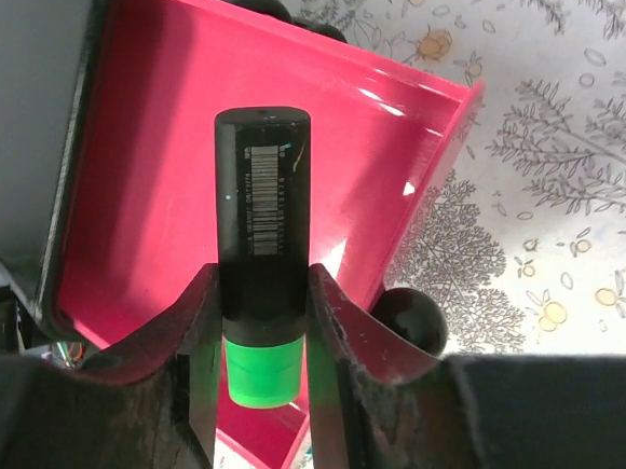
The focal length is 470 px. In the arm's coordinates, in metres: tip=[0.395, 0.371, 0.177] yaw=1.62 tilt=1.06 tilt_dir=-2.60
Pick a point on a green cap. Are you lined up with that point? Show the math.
Green cap: at (264, 373)
Going straight down, the gripper lands at: (361, 258)
Offset right in the image: about 0.007 m, after correcting for the viewing angle (in raw pixels, the point is left of the landing spot)
Offset up in the image: about -0.028 m
Image right, in the arm's axes = (cos(yaw), sin(yaw)) = (cos(1.62), sin(1.62)) = (-0.049, 0.999)
Image up, in the arm's axes = (-sin(yaw), cos(yaw)) = (-0.999, -0.049)
Move = offset right * image right + offset up * image up = 0.007 * (-0.049, 0.999) + (-0.028) * (-0.999, -0.049) = (0.028, 0.008) m
Target = tip + move = (0.395, 0.371) + (0.028, 0.008) = (0.423, 0.379) m
Length of the move = sqrt(0.028^2 + 0.008^2) = 0.029 m
Lined up (within 0.02 m)? 0.029 >= 0.02, so no
